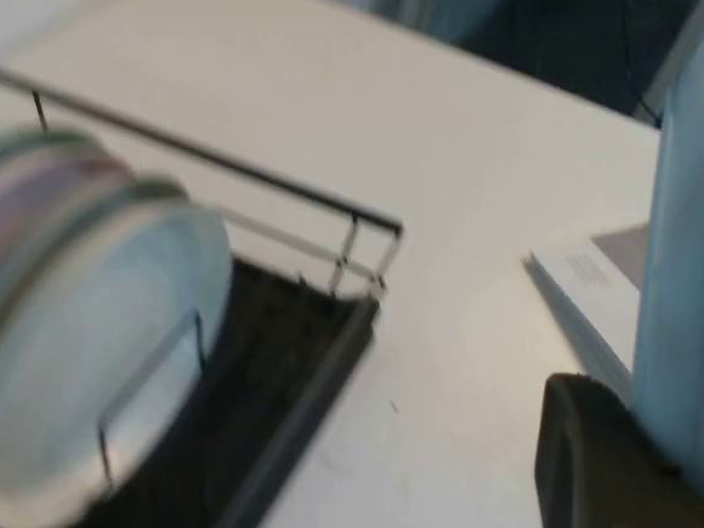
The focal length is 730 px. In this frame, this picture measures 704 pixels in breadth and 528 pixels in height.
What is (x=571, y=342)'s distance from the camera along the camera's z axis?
1.682 feet

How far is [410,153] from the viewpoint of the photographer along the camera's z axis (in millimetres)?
630

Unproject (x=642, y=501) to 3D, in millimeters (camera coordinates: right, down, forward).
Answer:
(29, 24, 75)

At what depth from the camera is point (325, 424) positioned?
459mm

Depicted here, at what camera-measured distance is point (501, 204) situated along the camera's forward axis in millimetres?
596

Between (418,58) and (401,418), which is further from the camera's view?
(418,58)

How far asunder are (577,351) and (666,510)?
45.4 cm

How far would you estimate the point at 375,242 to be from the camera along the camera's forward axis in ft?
1.851

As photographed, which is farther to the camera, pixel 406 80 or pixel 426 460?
pixel 406 80

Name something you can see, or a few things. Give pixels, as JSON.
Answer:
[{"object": "pale mint-white plate", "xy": [100, 375]}]

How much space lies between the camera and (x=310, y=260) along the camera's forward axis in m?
0.546

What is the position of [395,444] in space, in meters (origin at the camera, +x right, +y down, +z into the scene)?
(0.027, 0.113, 0.456)

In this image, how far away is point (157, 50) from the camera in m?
0.699

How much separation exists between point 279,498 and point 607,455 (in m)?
0.366

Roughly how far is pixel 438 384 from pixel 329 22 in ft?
1.394

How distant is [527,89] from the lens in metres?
0.698

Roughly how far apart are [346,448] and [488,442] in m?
0.089
